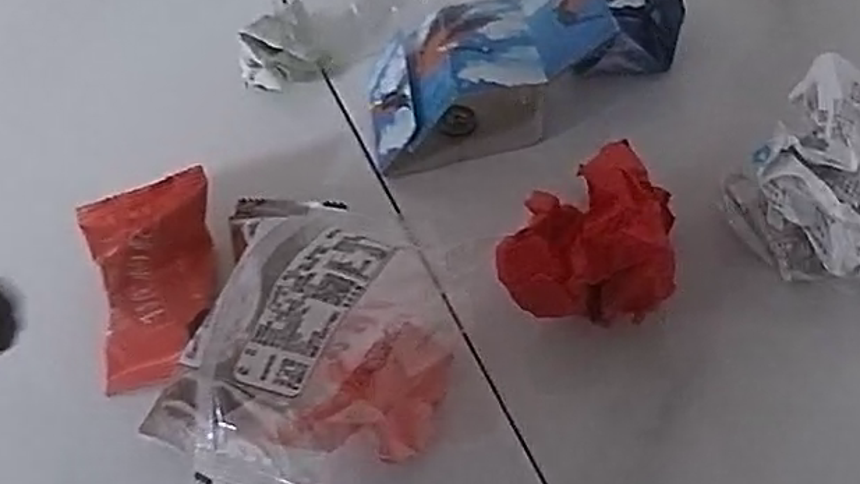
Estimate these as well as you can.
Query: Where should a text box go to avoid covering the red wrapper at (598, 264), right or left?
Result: Left.
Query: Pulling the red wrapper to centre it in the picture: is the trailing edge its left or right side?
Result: Right.
